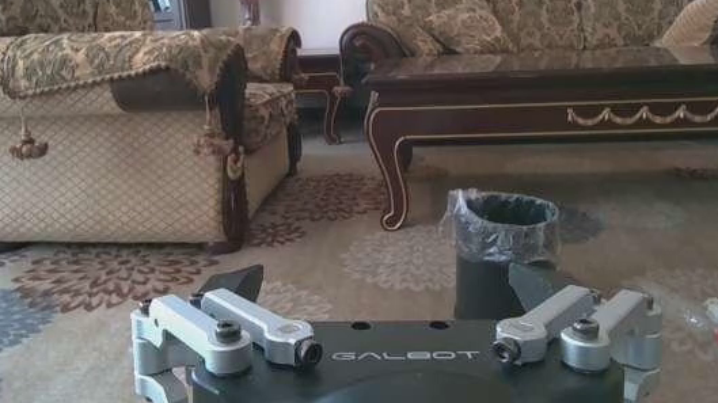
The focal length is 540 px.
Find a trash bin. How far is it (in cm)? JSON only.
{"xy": [501, 229], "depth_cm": 106.1}
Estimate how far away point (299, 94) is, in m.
3.041
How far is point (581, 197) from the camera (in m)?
1.985
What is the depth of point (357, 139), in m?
3.070
